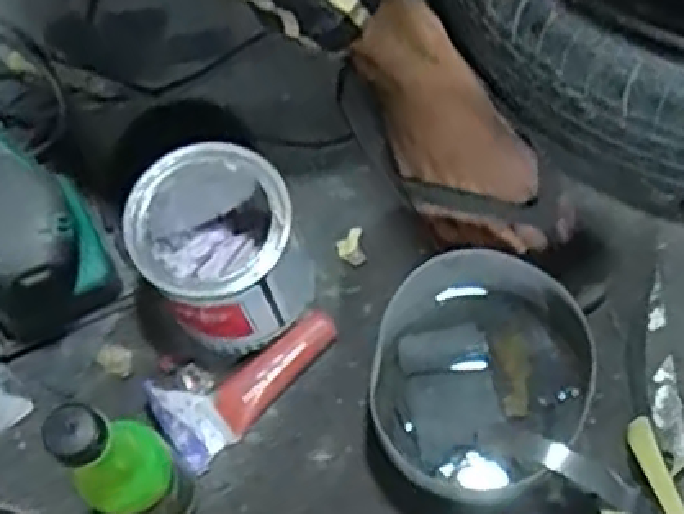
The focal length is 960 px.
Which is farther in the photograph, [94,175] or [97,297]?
[94,175]

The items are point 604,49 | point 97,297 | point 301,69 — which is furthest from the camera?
point 301,69

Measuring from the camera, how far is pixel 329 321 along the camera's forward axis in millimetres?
701

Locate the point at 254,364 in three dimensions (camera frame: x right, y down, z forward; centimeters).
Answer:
(-6.3, 7.7, 69.3)

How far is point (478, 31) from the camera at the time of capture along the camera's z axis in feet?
2.273

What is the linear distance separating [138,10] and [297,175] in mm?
205

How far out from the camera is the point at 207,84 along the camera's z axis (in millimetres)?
802

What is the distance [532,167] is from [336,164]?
6.33 inches

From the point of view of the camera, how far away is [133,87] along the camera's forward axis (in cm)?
80.9

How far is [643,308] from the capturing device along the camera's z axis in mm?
694

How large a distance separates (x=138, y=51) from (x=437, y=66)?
29.0 centimetres

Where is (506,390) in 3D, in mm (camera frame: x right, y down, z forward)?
(111, 90, 642)

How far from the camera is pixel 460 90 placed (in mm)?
684

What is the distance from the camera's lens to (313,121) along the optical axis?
78.2cm

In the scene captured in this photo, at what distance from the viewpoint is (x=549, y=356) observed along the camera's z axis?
2.151 ft

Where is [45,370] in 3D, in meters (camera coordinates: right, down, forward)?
(-0.219, 0.084, 0.721)

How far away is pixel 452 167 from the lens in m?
0.700

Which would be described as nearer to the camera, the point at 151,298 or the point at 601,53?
the point at 601,53

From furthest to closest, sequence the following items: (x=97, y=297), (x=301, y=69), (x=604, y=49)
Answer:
1. (x=301, y=69)
2. (x=97, y=297)
3. (x=604, y=49)

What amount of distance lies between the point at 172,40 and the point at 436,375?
1.223 ft

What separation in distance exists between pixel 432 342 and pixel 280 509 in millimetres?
157

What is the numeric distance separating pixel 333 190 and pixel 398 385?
0.583ft
